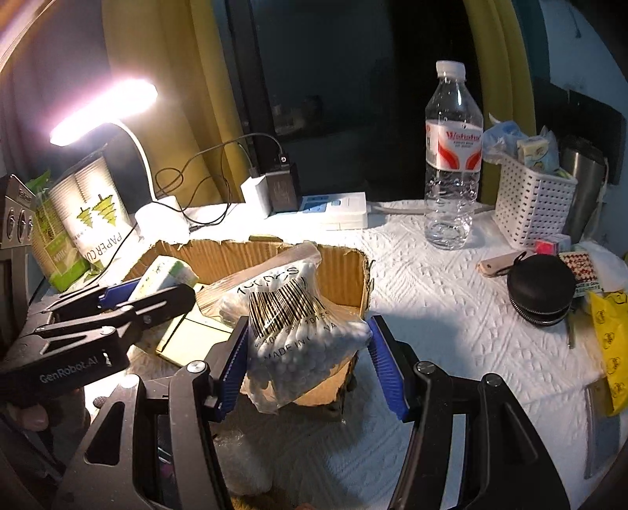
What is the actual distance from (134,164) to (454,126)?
2.234 ft

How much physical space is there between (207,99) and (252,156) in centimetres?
19.7

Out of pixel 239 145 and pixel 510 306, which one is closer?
pixel 510 306

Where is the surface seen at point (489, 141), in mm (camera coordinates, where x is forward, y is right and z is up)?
(265, 278, 178)

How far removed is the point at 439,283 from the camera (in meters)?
0.236

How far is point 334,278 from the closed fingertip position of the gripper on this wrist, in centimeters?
9.2

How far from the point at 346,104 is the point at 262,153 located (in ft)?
0.939

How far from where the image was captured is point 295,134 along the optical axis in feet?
2.192

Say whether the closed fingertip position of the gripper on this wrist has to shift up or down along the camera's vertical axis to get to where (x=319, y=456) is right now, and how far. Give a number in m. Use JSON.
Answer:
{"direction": "down", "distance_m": 0.108}

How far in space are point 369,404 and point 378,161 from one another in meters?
0.698

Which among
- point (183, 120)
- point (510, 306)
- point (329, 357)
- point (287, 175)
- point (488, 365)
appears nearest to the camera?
point (329, 357)

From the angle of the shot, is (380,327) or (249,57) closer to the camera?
(380,327)

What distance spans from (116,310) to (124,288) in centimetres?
6.2

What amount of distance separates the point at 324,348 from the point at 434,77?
2.670 feet

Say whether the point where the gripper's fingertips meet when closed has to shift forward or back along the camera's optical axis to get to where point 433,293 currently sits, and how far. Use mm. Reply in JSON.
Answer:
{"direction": "forward", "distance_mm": 99}

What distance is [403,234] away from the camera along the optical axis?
12.44 inches

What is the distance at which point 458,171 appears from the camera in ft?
0.694

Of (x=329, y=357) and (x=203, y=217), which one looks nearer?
(x=329, y=357)

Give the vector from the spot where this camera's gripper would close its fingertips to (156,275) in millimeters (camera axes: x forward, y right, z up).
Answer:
(6, -102, 24)

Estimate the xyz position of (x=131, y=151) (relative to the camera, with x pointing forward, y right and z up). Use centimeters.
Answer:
(45.2, -46.1, 27.0)

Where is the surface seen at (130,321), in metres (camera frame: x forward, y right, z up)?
(0.099, -0.095, -0.034)

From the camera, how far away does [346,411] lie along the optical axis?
0.510 ft

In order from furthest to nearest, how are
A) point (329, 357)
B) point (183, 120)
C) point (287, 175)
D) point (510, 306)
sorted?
1. point (183, 120)
2. point (287, 175)
3. point (510, 306)
4. point (329, 357)

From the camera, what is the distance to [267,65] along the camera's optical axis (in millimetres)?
533

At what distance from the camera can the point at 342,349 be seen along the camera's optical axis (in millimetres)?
101

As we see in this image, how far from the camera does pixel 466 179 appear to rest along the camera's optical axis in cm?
21.4

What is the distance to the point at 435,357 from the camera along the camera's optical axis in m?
0.174
